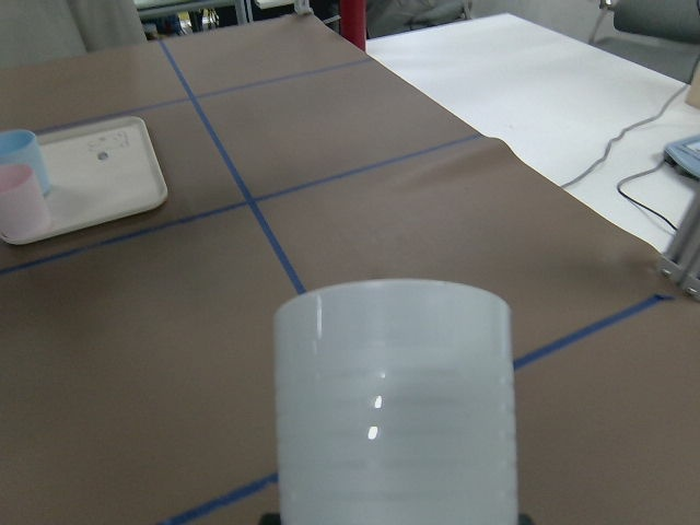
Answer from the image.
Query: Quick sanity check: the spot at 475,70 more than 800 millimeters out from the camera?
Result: Yes
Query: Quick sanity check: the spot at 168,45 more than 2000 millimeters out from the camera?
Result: No
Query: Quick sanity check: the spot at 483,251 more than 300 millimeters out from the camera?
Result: Yes
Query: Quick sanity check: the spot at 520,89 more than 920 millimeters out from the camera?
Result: Yes
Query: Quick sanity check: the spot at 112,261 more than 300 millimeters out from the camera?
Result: Yes
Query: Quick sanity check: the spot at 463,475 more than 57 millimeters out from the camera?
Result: Yes
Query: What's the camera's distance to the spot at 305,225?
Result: 671 millimeters
